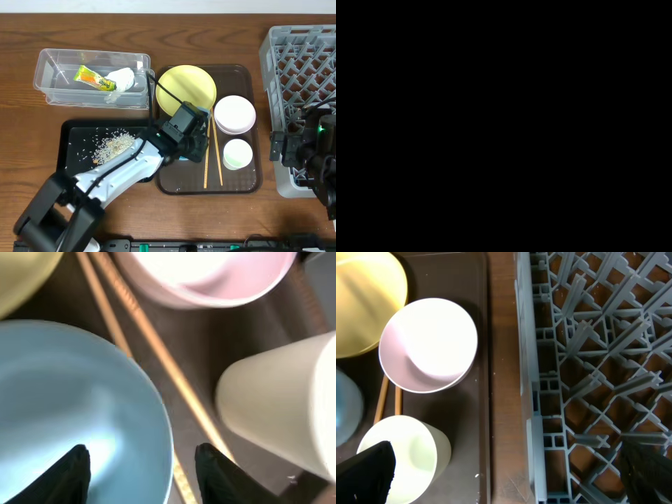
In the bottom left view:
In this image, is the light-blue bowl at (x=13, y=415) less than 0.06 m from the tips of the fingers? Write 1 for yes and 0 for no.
0
